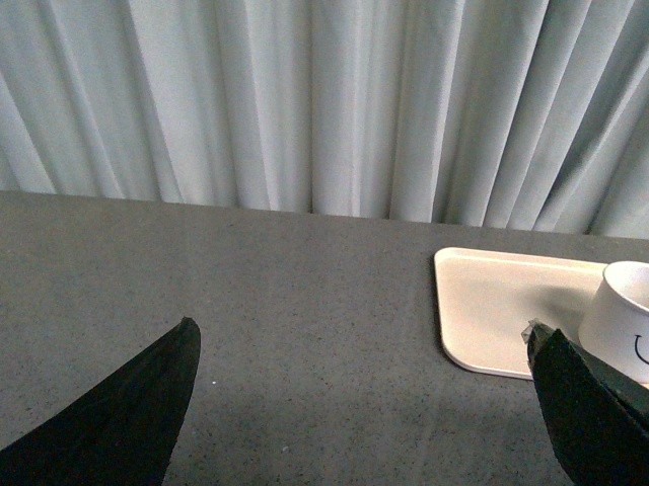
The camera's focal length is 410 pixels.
- d(the plate seen at (497, 305), the spot at pixel (241, 370)) (m): 0.305
- the spot at pixel (153, 108) camera range (m): 0.591
- depth to the spot at pixel (42, 213) (m): 0.674
- est. distance the spot at pixel (42, 213) to the spot at pixel (548, 274) (m): 0.791
- point-to-point distance the spot at pixel (153, 108)–the spot at pixel (363, 297) (m): 0.411
- viewer distance to the plate seen at (497, 305) (m): 0.482
- the spot at pixel (363, 297) distance from lens (m): 0.492
